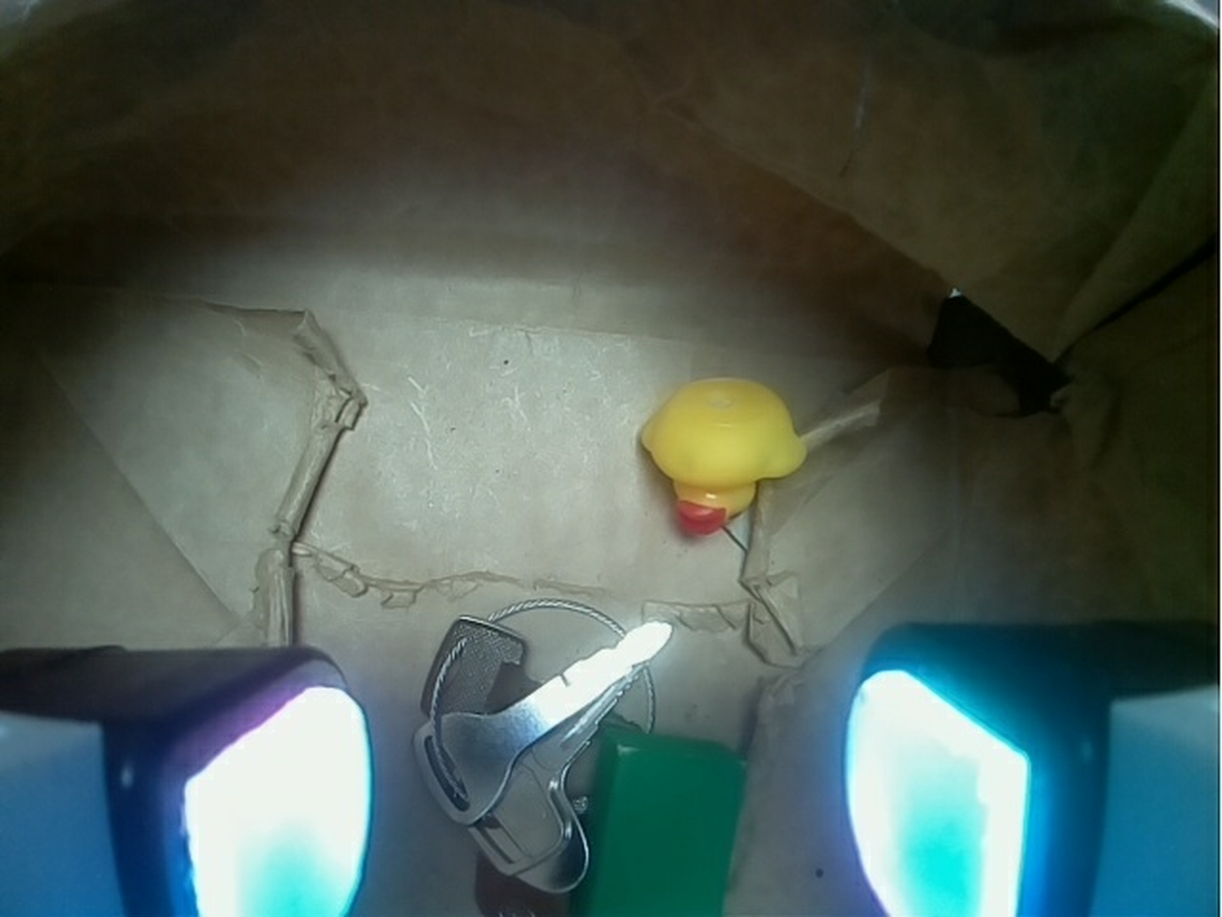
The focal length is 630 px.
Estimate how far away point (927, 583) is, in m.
0.150
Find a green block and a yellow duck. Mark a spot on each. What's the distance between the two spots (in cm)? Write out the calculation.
Green block: at (661, 822), depth: about 12.9 cm
Yellow duck: at (722, 432), depth: about 13.1 cm
Difference in the image plane: about 8.2 cm
Depth difference = 13.1 - 12.9 = 0.2 cm
Straight-line distance = sqrt(difference in the image plane^2 + depth difference^2) = sqrt(8.2^2 + 0.2^2) = 8.2 cm
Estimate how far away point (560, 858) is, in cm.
13.2
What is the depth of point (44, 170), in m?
0.112
